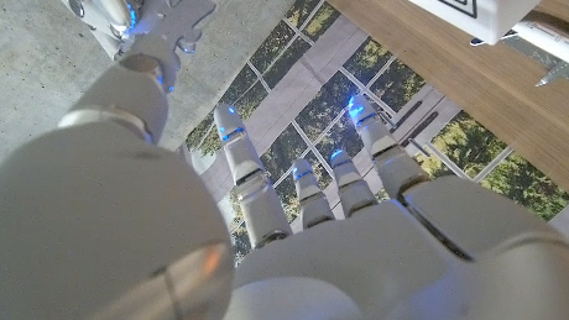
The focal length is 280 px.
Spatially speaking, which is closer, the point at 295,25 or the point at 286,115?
the point at 286,115

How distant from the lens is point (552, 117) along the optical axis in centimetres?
31.4

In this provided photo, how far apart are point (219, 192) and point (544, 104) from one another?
0.81m

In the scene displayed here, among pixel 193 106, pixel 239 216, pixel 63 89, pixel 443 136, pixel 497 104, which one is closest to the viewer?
pixel 497 104

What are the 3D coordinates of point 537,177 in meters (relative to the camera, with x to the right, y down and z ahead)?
(0.434, 0.027, 0.434)

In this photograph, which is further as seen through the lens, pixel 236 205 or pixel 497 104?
pixel 236 205

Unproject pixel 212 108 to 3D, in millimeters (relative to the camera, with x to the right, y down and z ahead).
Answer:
(-283, -193, 1138)

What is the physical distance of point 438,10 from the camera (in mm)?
214

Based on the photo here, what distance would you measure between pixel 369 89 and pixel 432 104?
0.16 metres

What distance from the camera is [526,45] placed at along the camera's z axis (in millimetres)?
268

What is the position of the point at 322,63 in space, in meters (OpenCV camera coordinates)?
(0.116, -0.267, 0.818)

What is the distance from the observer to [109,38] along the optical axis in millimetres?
190

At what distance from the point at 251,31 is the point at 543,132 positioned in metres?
0.90

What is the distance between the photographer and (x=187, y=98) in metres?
1.08

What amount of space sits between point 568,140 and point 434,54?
235 millimetres

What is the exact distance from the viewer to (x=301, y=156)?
75.0 centimetres

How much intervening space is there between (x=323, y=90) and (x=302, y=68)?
127mm

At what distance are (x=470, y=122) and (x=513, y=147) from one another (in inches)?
3.49

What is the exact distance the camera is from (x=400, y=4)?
0.45m

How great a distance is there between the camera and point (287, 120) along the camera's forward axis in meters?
0.82

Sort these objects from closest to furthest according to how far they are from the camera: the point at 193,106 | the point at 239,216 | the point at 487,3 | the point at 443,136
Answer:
the point at 487,3, the point at 443,136, the point at 239,216, the point at 193,106

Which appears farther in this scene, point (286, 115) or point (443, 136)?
point (286, 115)

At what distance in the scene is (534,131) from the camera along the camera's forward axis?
364 mm
